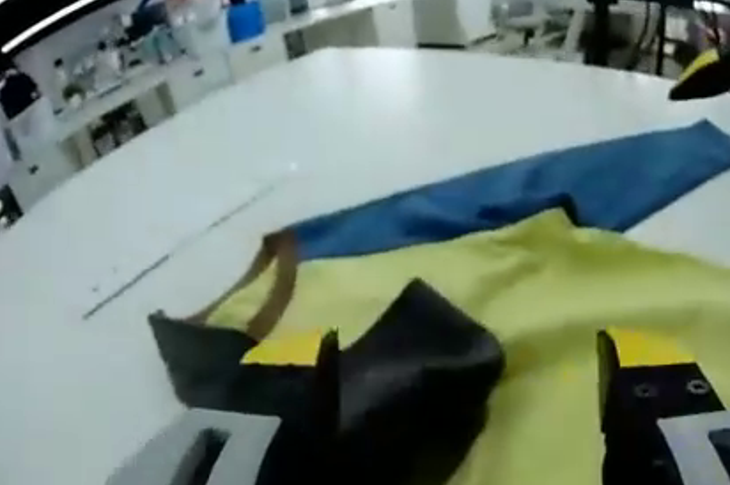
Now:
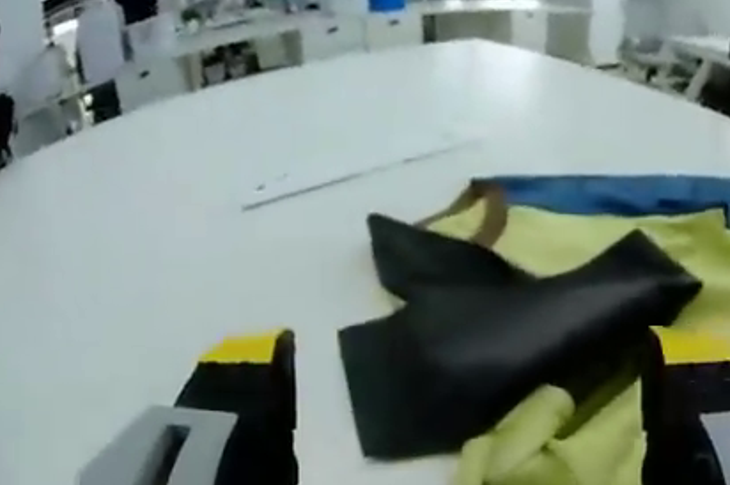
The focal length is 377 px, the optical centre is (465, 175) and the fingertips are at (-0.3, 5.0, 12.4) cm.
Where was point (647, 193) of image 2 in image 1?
[466, 202]
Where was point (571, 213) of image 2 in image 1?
[370, 253]
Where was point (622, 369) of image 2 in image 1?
[410, 475]
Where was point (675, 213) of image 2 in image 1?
[500, 225]
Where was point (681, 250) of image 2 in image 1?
[517, 272]
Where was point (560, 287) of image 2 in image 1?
[342, 369]
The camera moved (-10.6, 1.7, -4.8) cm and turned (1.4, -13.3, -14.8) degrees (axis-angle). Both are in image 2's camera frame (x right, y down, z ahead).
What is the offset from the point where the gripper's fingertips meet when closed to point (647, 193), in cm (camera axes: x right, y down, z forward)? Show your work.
In image 1: (466, 202)
Lens distortion: too large to triangulate
Depth ≈ 32.2 cm
Right of the camera ≈ 17.0 cm
Down from the camera ≈ 1.7 cm
Offset = (right, down, depth) - fingertips = (17.0, 1.7, 32.2) - (-0.3, 5.0, 12.4) = (17.3, -3.3, 19.8) cm
If I closed now, would that point be between the fingertips? no
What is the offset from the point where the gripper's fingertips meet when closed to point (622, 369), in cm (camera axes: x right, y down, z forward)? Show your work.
In image 1: (410, 475)
Lens distortion: too large to triangulate
Depth ≈ 16.2 cm
Right of the camera ≈ 8.1 cm
Down from the camera ≈ 9.9 cm
Offset = (right, down, depth) - fingertips = (8.1, 9.9, 16.2) - (-0.3, 5.0, 12.4) = (8.4, 4.9, 3.8) cm
If I closed now, would that point be between the fingertips? no
